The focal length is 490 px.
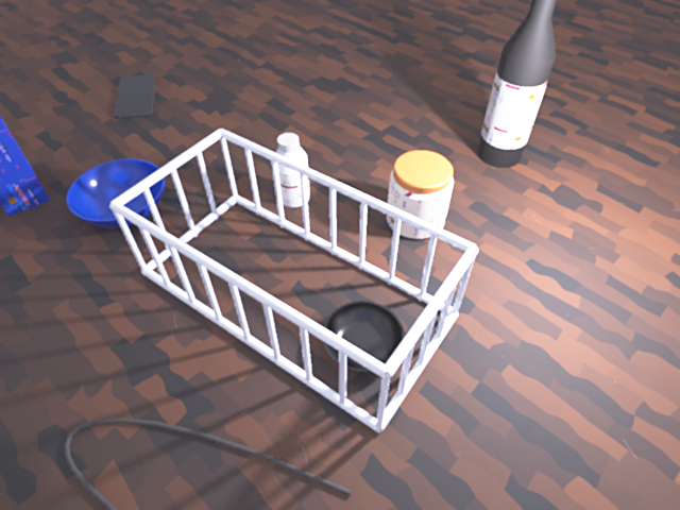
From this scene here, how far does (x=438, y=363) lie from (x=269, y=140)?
0.517 m

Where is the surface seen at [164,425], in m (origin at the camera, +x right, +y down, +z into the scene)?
(-0.193, 0.187, 0.534)

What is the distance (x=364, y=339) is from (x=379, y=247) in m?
0.161

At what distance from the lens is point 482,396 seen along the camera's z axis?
0.559 m

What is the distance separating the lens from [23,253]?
0.709 m

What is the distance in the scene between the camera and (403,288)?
25.64 inches

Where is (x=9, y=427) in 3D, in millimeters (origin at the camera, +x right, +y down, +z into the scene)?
(-367, 191, 538)

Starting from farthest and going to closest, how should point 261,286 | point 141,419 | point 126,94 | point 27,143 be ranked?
1. point 126,94
2. point 27,143
3. point 261,286
4. point 141,419

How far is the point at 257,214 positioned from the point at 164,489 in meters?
0.404

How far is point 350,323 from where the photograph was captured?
618mm

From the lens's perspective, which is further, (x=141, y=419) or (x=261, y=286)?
(x=261, y=286)

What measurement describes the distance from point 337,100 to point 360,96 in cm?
5.0

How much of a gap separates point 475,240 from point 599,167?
0.297 meters

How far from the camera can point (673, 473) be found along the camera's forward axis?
503 millimetres

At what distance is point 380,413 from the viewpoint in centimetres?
49.5

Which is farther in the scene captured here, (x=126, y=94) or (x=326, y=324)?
(x=126, y=94)

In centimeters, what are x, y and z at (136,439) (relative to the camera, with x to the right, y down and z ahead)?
(-22.2, 20.1, 52.9)

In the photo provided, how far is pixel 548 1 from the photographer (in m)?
0.650

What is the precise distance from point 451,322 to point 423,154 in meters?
0.242

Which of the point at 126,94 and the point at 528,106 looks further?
the point at 126,94

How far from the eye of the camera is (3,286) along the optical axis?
669 mm

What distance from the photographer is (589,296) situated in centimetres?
65.2

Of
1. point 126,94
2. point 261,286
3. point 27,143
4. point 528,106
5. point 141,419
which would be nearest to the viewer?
point 141,419
